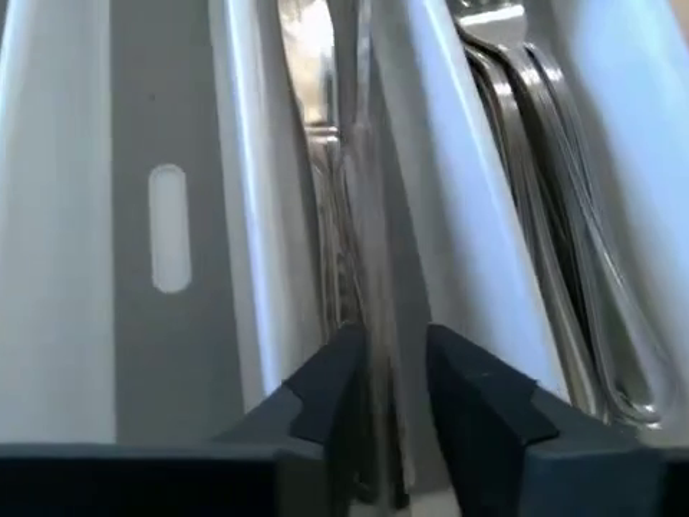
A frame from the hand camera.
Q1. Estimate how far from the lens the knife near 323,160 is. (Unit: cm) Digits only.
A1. 13.7

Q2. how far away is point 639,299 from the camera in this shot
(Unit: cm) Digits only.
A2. 13.4

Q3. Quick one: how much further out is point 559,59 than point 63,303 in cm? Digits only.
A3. 3.2

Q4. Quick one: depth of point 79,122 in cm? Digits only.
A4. 14.2

